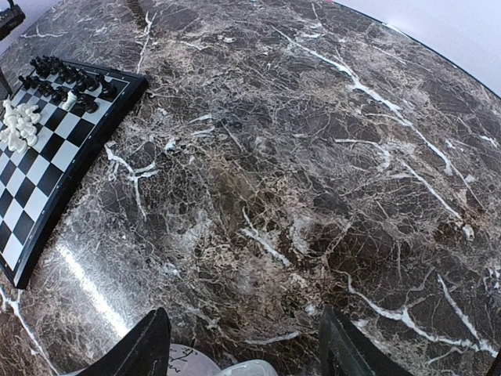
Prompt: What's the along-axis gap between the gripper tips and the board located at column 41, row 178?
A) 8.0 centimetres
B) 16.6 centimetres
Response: B

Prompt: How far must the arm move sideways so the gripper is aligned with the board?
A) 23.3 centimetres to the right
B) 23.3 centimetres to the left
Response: B

